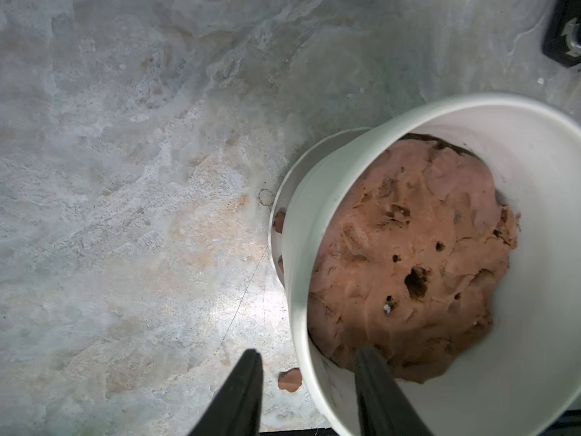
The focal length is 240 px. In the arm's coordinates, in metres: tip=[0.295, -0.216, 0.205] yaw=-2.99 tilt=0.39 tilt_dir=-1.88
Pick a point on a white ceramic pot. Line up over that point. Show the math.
White ceramic pot: at (573, 256)
Spot straight below the gripper: (303, 333)
Offset right in the picture ≈ 0.184 m
Offset up in the picture ≈ 0.019 m
Picture right, in the arm's axes = (cos(yaw), sin(yaw)) = (cos(-2.99), sin(-2.99)) = (-0.989, -0.151)
Picture up, in the arm's axes = (-sin(yaw), cos(yaw)) = (0.151, -0.989)
Move = offset right × picture right + offset up × picture up = 0.184 × (-0.989, -0.151) + 0.019 × (0.151, -0.989) = (-0.179, -0.047) m
Target = tip + move = (0.295, -0.216) + (-0.179, -0.047) = (0.116, -0.263) m
Distance to move = √((-0.179)² + (-0.047)²) = 0.185 m
Already lined up (within 0.02 m)? 0.185 ≥ 0.02, so no
